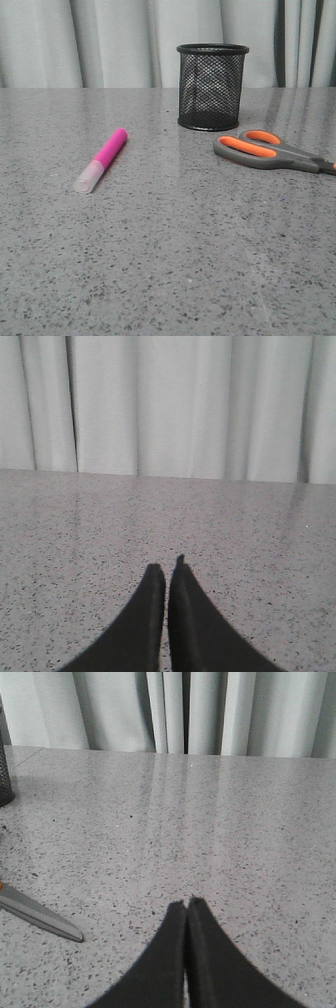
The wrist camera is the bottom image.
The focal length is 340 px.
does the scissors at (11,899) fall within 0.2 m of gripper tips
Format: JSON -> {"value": true}
